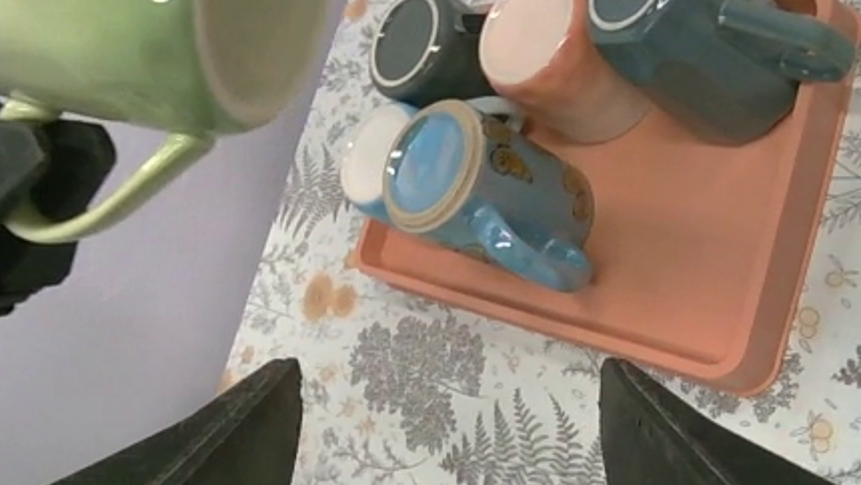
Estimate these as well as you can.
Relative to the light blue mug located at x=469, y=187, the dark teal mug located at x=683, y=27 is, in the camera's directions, 4.0 in to the right, 2.7 in up and 2.6 in back.
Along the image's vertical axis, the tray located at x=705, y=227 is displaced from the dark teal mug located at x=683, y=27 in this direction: down.
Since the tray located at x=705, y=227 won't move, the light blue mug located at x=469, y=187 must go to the right in the image to meet it.
